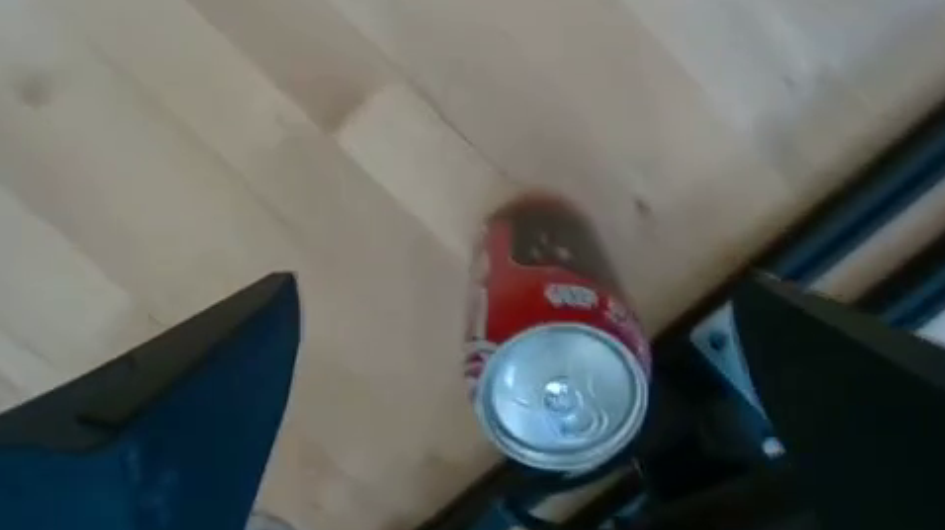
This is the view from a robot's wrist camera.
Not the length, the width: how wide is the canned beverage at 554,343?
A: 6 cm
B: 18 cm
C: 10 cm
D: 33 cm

A

